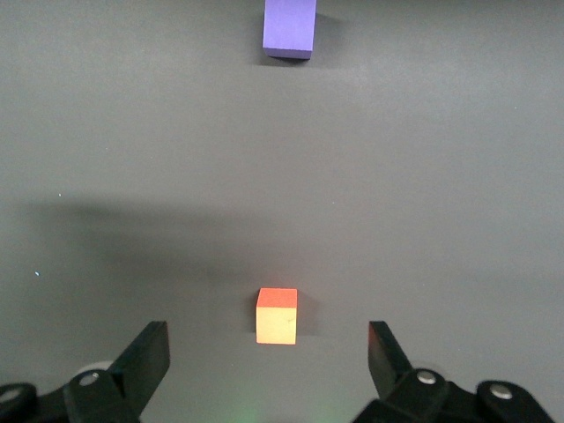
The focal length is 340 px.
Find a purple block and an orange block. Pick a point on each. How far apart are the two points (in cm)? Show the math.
Purple block: pixel (288, 18), depth ≈ 40.6 cm
Orange block: pixel (277, 304), depth ≈ 51.7 cm
Gap across the image ≈ 37.3 cm
Depth gap = 51.7 - 40.6 = 11.1 cm
Total distance = sqrt(gap across the image^2 + depth gap^2) = sqrt(37.3^2 + 11.1^2) = 38.9 cm
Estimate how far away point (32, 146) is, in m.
0.518
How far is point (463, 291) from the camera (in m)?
0.552
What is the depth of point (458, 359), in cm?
58.3
